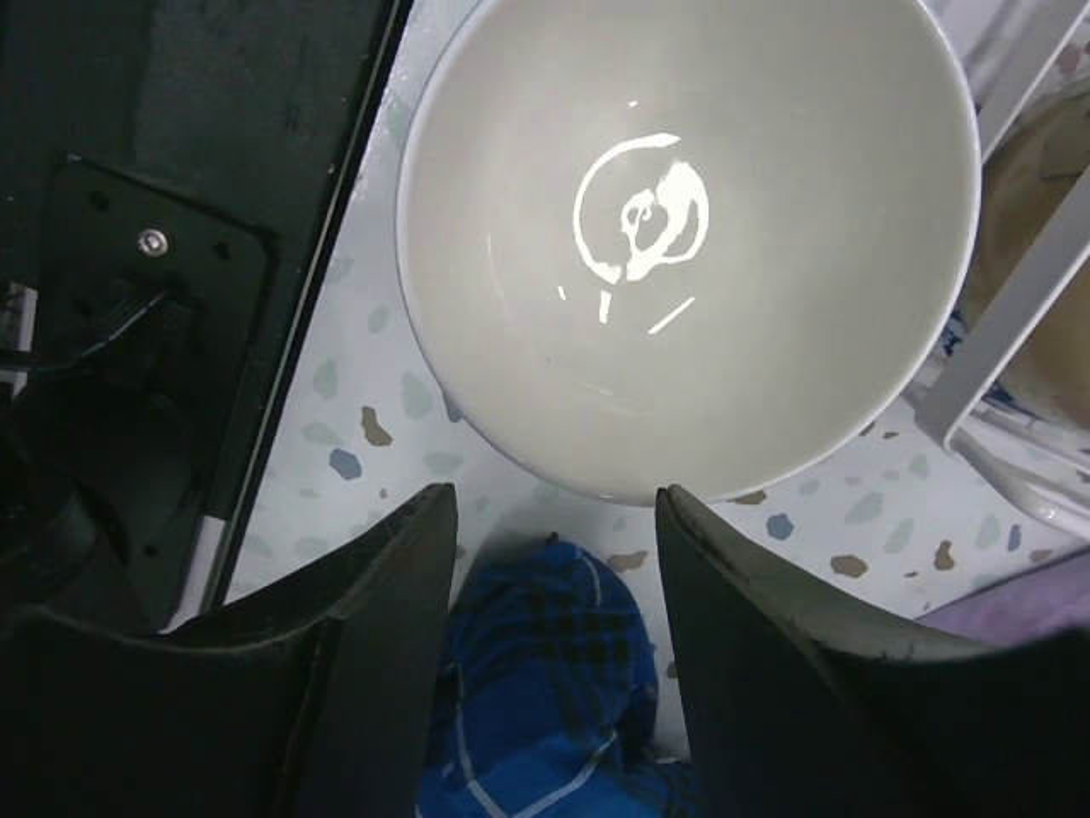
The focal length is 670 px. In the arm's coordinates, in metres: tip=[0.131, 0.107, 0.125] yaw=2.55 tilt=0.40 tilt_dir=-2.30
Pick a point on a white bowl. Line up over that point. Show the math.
White bowl: at (687, 217)
Where the gripper would land: (551, 492)
Offset right in the picture: about 0.044 m
Offset up in the picture: about 0.046 m
Picture right, in the arm's axes = (cos(yaw), sin(yaw)) = (cos(2.55), sin(2.55)) = (-0.830, 0.558)
Picture up, in the arm's axes = (-sin(yaw), cos(yaw)) = (-0.558, -0.830)
Move = offset right * picture right + offset up * picture up = 0.044 * (-0.830, 0.558) + 0.046 * (-0.558, -0.830) = (-0.062, -0.014) m
Target = tip + move = (0.131, 0.107) + (-0.062, -0.014) = (0.069, 0.093) m
Length of the move = sqrt((-0.062)^2 + (-0.014)^2) = 0.064 m
Lined up before moving (within 0.02 m)? 0.064 >= 0.02, so no
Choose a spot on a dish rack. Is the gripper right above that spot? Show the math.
Dish rack: at (947, 391)
Where the gripper would land: (551, 492)
Offset right in the picture: about 0.098 m
Offset up in the picture: about 0.015 m
Picture right, in the arm's axes = (cos(yaw), sin(yaw)) = (cos(2.55), sin(2.55)) = (-0.830, 0.558)
Picture up, in the arm's axes = (-sin(yaw), cos(yaw)) = (-0.558, -0.830)
Move = offset right * picture right + offset up * picture up = 0.098 * (-0.830, 0.558) + 0.015 * (-0.558, -0.830) = (-0.090, 0.042) m
Target = tip + move = (0.131, 0.107) + (-0.090, 0.042) = (0.041, 0.149) m
Length of the move = sqrt((-0.090)^2 + 0.042^2) = 0.099 m
Lined up (within 0.02 m)? 0.099 >= 0.02, so no
